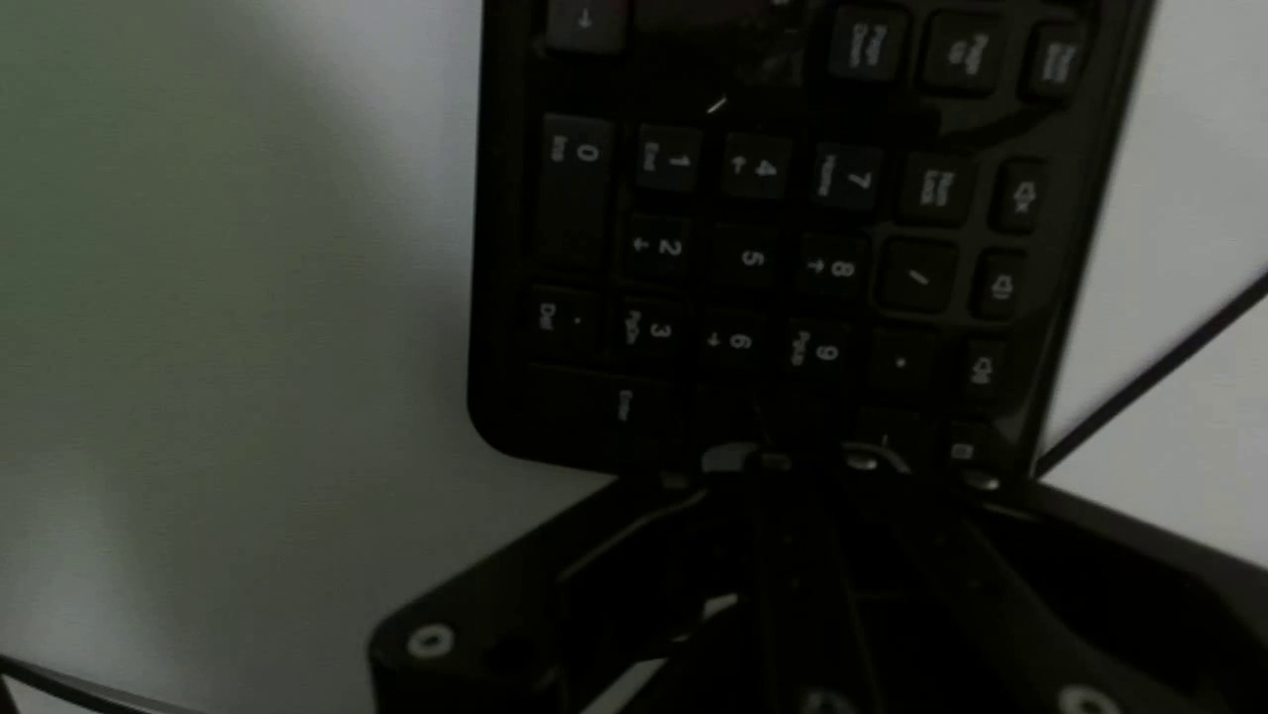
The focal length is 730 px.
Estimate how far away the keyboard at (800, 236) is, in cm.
16.1
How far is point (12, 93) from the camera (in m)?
0.17
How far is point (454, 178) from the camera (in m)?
0.18
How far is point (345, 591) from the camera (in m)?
0.21
